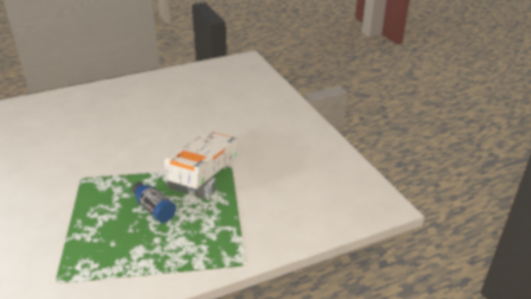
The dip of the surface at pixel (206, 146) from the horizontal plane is 14 deg.
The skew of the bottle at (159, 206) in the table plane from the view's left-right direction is 45 deg.
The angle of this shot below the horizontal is 36 deg.
